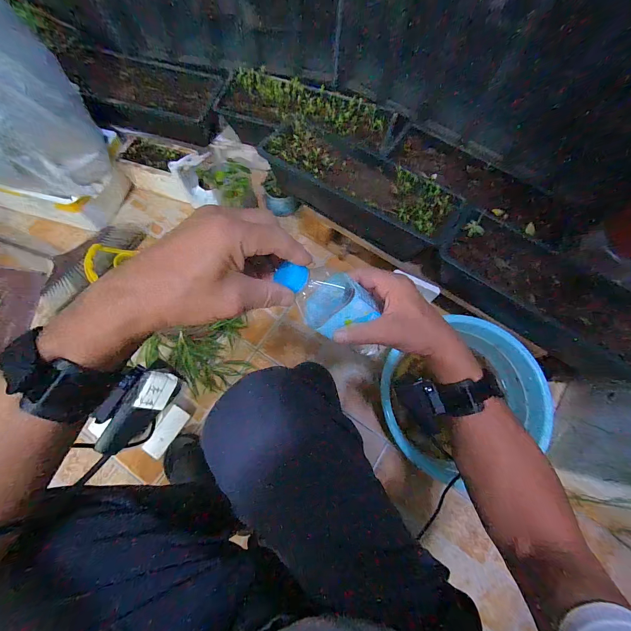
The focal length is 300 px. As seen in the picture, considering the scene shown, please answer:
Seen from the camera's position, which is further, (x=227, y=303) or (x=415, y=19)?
(x=415, y=19)

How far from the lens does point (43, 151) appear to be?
648 mm

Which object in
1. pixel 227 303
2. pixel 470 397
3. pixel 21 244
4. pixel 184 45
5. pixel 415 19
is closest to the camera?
pixel 227 303

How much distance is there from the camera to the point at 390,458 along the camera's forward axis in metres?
0.672

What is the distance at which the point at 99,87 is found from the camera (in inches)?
28.72

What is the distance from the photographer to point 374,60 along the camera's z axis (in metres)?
0.696

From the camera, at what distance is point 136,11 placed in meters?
0.674

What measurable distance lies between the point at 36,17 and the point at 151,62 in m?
0.214

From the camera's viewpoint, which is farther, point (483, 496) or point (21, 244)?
point (21, 244)

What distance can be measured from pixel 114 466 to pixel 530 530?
743 millimetres

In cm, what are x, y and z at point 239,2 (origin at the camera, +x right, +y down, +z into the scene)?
(-17.0, -70.1, 66.7)

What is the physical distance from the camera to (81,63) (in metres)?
0.696

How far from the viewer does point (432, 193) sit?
1.987 feet

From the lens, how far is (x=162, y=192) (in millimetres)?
830

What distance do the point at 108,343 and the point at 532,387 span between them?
28.69 inches

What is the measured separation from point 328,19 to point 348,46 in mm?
69

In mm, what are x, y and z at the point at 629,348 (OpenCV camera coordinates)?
(553, 58, 526)

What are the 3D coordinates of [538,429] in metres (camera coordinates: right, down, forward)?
(0.447, 0.228, 0.597)

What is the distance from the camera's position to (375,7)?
0.642 meters

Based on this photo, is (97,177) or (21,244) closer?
(97,177)

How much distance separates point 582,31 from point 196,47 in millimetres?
778

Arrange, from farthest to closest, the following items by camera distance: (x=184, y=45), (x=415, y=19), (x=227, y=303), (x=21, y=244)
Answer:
(x=21, y=244)
(x=184, y=45)
(x=415, y=19)
(x=227, y=303)

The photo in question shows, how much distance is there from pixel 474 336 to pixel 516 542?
18.24 inches
